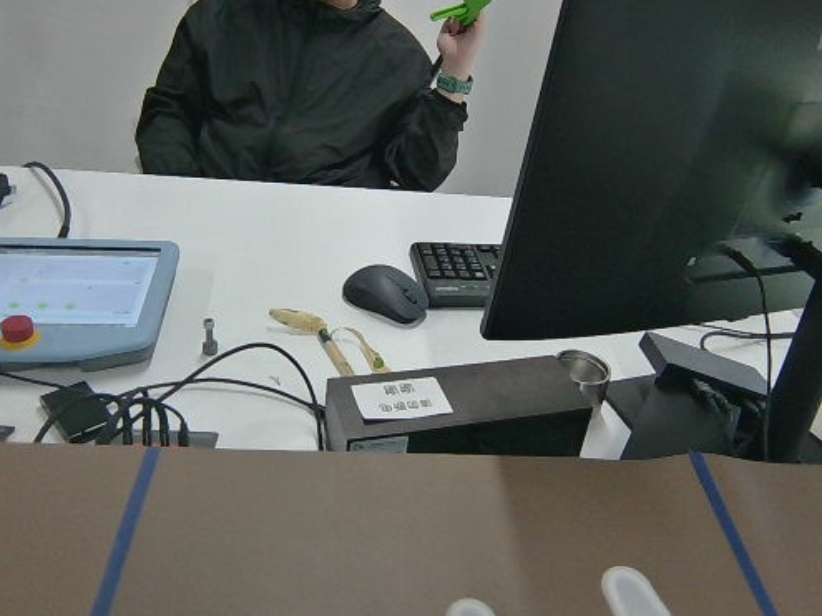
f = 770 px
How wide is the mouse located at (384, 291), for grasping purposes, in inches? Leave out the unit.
2.4
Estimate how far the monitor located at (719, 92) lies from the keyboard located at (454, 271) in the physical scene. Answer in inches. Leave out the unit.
18.2
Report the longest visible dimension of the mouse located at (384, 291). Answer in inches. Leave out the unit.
3.8
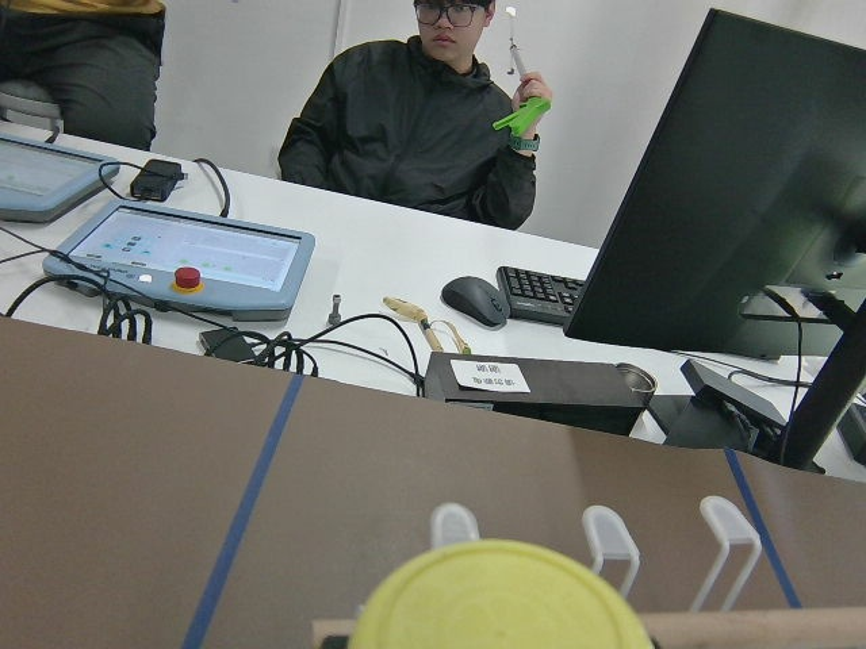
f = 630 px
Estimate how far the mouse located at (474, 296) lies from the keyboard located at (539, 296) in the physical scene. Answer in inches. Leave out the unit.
4.8
